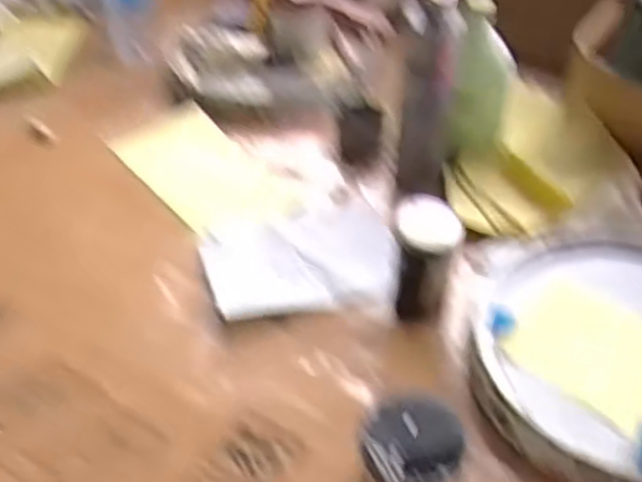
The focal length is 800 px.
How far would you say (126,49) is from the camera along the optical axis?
120.5 centimetres

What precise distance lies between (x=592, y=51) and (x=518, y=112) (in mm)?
123

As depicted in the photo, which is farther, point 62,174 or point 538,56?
point 538,56

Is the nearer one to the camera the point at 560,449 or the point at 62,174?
the point at 560,449

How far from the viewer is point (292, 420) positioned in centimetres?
70.3

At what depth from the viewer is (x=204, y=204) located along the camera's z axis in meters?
0.915

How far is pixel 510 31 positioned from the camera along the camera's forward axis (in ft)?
4.458

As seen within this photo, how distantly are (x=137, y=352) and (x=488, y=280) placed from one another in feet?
1.159

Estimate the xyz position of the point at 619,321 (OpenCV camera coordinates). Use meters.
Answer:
(0.286, 0.077, 0.752)

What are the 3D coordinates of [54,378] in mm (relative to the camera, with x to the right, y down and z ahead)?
(-244, 126, 735)

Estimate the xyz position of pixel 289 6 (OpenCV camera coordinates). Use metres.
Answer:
(-0.045, -0.341, 1.169)

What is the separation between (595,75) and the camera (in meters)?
0.972

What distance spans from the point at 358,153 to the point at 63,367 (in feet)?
1.474

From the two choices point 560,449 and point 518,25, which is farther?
point 518,25

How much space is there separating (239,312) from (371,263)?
0.527 feet

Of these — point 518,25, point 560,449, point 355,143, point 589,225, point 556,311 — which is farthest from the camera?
point 518,25

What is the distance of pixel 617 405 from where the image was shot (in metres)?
0.680

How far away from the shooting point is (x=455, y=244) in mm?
747

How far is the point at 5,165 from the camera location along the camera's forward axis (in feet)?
3.118

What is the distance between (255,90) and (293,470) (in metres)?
0.592

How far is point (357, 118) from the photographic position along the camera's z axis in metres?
1.040

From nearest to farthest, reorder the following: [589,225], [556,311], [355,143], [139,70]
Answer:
[556,311]
[589,225]
[355,143]
[139,70]

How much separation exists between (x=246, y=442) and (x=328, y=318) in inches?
6.40
